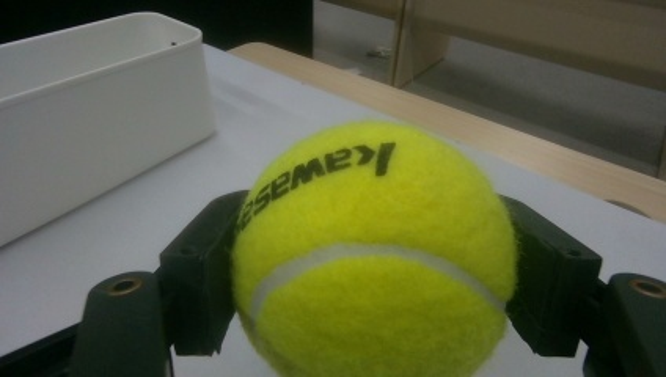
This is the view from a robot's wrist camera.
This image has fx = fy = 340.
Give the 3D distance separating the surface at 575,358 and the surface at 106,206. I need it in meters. 0.334m
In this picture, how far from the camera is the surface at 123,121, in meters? 0.255m
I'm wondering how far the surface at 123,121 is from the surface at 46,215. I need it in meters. 0.086m
